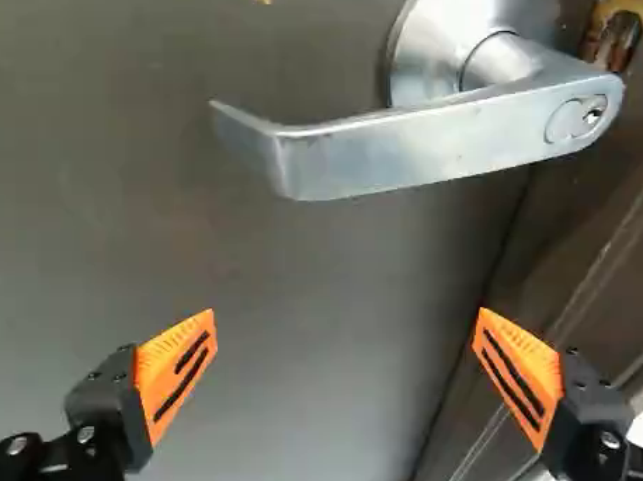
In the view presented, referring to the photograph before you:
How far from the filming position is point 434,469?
1.575ft

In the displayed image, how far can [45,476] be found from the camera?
0.345 feet

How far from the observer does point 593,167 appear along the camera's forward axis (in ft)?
0.531

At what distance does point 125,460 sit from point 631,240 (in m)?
0.234

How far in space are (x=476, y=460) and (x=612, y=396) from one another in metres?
0.325

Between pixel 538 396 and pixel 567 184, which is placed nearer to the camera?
pixel 538 396

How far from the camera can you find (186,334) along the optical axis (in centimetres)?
15.7

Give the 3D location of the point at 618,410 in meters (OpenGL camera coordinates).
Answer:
(0.099, -0.057, -0.104)

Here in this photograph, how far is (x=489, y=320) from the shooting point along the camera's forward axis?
0.537ft

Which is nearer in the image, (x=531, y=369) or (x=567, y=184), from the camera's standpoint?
(x=531, y=369)

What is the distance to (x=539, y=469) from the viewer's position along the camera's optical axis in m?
0.266

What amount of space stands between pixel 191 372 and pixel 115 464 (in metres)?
0.064

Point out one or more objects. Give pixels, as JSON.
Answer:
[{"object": "handle", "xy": [428, 147]}]

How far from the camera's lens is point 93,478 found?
0.313 feet

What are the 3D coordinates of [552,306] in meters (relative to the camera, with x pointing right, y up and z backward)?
(0.148, -0.043, -0.206)

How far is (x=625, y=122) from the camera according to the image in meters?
0.142
